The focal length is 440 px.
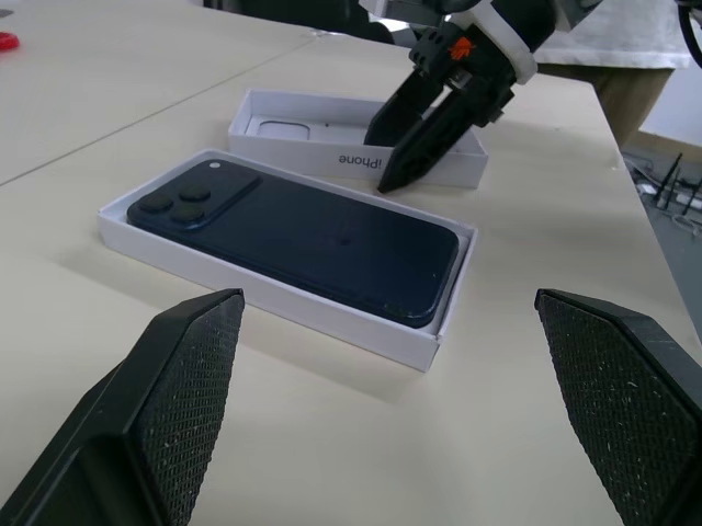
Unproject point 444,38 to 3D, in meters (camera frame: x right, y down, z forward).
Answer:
(0.052, -0.127, 0.239)

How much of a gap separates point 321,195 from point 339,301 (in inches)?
3.17

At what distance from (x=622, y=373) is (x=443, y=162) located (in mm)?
234

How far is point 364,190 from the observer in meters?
0.29

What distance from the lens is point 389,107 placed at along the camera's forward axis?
28.6 cm

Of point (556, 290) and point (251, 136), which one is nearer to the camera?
point (556, 290)

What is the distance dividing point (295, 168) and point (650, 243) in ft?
0.78

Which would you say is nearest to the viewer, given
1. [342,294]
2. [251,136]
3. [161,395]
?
[161,395]

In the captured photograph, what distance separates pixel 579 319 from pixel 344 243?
13.0cm

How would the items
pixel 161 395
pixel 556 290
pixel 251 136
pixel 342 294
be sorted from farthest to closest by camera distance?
pixel 251 136 → pixel 342 294 → pixel 556 290 → pixel 161 395

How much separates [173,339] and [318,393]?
0.11 m

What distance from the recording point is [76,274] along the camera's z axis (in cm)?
20.1

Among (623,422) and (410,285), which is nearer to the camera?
(623,422)

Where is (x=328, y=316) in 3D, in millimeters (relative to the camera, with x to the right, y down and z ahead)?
(-10, 21, 178)

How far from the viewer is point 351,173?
291 millimetres

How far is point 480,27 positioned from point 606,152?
0.780ft

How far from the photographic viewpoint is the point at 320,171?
0.29 metres

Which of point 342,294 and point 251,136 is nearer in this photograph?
point 342,294

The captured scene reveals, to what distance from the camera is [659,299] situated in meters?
0.23

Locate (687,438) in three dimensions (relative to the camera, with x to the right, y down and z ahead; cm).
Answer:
(4.5, 2.3, 5.7)

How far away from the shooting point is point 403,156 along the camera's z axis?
0.26 meters

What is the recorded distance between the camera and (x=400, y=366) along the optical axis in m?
0.18

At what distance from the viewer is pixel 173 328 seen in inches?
2.86
